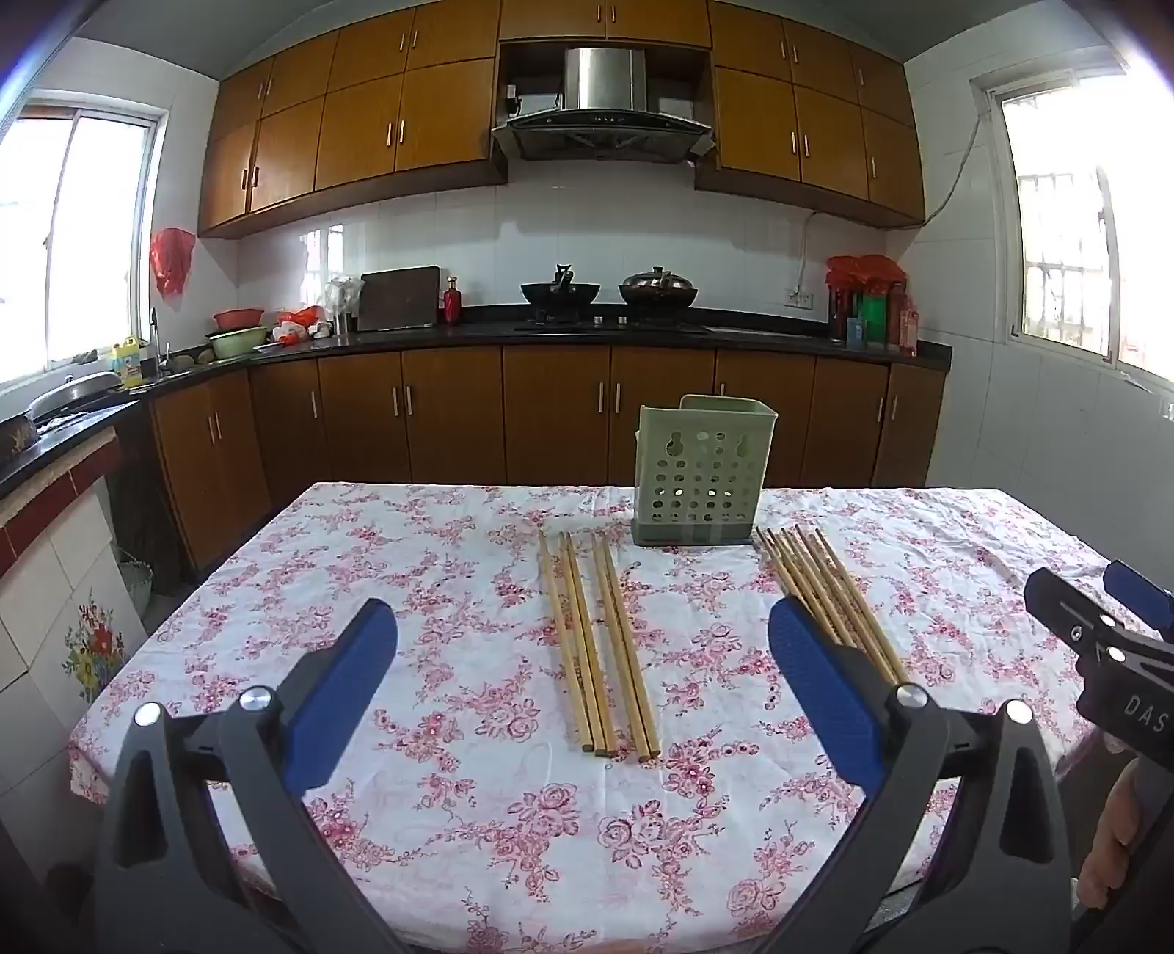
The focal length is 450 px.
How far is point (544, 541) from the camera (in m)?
0.44
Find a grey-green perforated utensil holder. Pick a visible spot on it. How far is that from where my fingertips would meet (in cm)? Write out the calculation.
Where the fingertips would meet: at (583, 597), depth ≈ 13.1 cm
Grey-green perforated utensil holder: at (703, 452), depth ≈ 40.8 cm
Forward = object depth − fingertip depth = 40.8 − 13.1 = 27.7 cm
Right of the fingertips ≈ 11.0 cm
Down from the fingertips ≈ -6.0 cm
Total distance = √(forward² + right² + down²) = √(27.7² + 11.0² + (-6.0)²) = 30.4 cm
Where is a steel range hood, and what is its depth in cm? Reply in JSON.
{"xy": [605, 120], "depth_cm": 127.3}
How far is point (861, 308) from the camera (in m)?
1.75
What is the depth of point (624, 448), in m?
1.61
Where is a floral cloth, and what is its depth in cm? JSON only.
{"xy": [467, 813], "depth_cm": 17.8}
